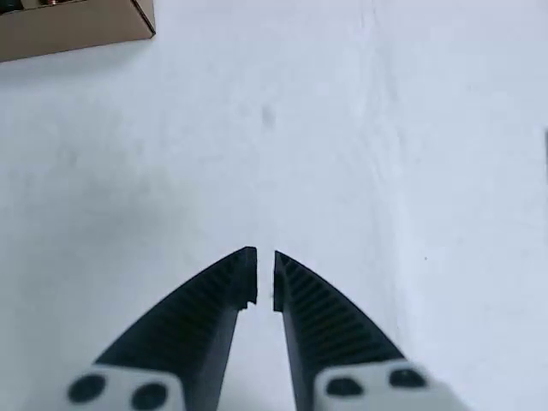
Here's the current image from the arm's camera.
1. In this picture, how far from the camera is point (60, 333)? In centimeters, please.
Roughly 26.4cm from the viewpoint.
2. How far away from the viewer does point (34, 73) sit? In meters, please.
0.281m.
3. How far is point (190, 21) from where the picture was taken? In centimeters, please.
Looks like 27.5cm.
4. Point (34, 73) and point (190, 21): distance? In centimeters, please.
Just about 11.9cm.
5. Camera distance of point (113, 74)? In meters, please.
The camera is 0.276m from point (113, 74).
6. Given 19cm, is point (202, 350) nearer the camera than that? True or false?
True.
